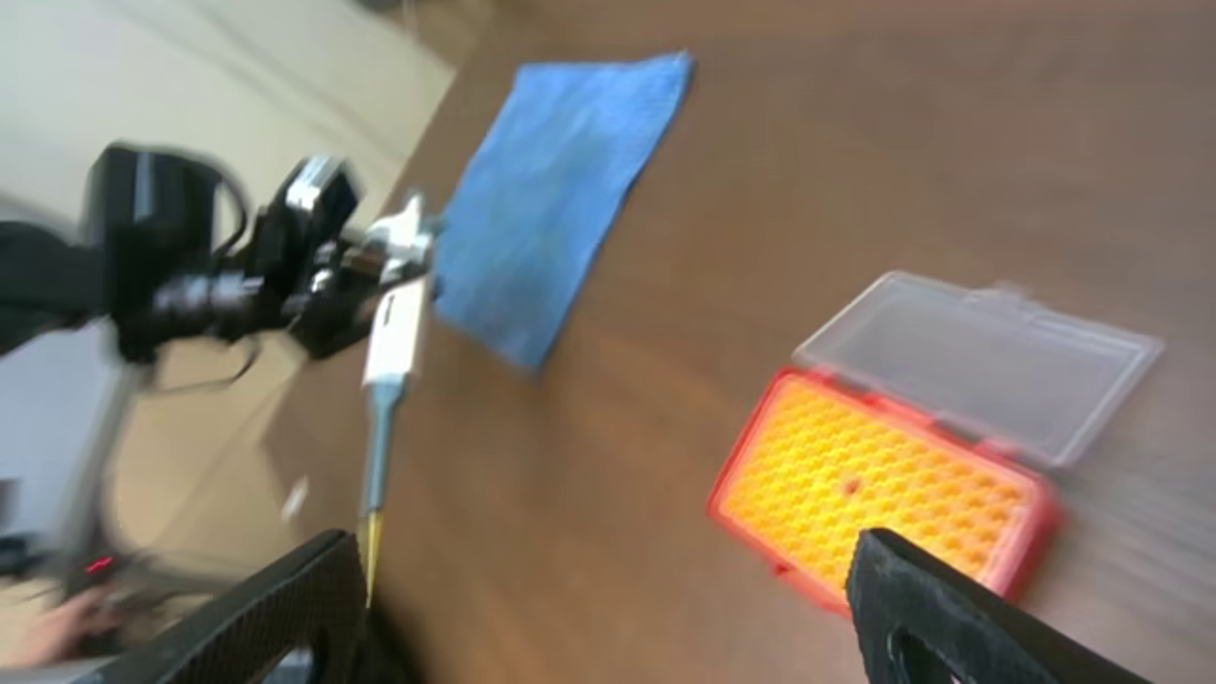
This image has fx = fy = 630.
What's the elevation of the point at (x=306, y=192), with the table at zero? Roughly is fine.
9 inches
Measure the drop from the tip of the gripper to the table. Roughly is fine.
10 inches
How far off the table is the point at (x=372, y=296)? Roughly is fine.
6 inches
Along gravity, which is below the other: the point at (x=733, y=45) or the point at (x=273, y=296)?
The point at (x=733, y=45)
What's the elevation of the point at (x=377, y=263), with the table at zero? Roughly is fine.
7 inches
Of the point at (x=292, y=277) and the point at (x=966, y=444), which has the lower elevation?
The point at (x=966, y=444)
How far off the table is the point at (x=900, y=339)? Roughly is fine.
0 inches
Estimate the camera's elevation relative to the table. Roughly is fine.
13 inches
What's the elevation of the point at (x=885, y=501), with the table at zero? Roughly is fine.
2 inches
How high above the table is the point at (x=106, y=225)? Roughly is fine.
12 inches
